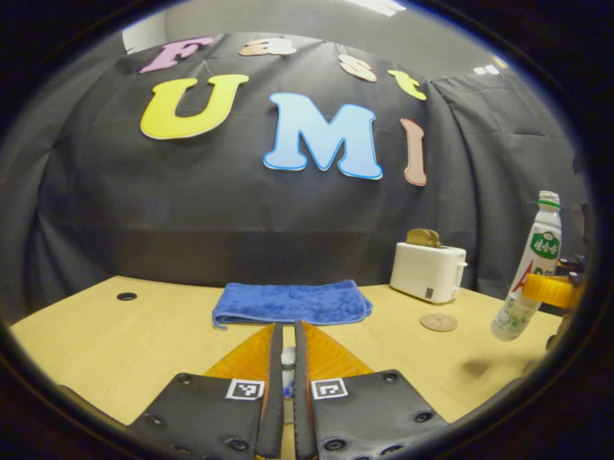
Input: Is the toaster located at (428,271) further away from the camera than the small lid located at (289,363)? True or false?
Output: true
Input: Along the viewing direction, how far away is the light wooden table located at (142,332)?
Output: Maybe 23.8 cm.
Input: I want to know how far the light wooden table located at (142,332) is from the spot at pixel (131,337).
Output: It comes to 3.0 cm.
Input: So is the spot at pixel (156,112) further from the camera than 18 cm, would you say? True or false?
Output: true
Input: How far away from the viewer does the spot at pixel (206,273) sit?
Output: Maybe 51.7 cm.
